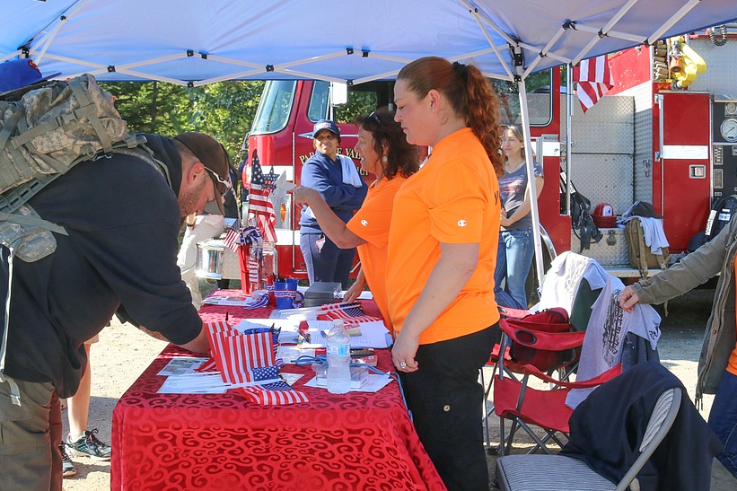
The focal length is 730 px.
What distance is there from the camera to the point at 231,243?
4014 mm

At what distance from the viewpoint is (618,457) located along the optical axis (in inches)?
106

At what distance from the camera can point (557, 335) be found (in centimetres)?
370

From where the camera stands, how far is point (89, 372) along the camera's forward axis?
11.7 ft

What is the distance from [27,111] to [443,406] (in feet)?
5.22

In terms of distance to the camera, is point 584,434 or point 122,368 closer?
point 584,434

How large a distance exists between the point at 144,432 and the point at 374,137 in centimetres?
184

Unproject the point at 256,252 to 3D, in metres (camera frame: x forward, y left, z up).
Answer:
(3.99, 0.62, -0.04)

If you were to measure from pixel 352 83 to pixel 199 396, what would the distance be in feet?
14.2

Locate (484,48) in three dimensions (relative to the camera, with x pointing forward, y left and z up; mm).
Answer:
(5284, -814, 1391)

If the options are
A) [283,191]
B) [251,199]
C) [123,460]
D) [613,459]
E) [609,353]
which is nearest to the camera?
[123,460]

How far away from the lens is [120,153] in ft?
7.10

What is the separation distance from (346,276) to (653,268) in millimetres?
2955

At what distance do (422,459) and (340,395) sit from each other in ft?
1.02

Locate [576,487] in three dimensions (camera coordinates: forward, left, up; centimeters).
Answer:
(257, -72, -84)

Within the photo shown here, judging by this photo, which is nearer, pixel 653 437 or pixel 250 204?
pixel 653 437

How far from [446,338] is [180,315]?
851 millimetres

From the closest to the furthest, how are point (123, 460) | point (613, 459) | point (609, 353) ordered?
point (123, 460)
point (613, 459)
point (609, 353)

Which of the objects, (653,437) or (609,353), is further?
(609,353)

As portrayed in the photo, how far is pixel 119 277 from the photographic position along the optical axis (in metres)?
2.10

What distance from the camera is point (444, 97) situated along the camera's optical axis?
2451 millimetres

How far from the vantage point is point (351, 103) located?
10027mm

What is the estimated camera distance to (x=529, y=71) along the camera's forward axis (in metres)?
5.17
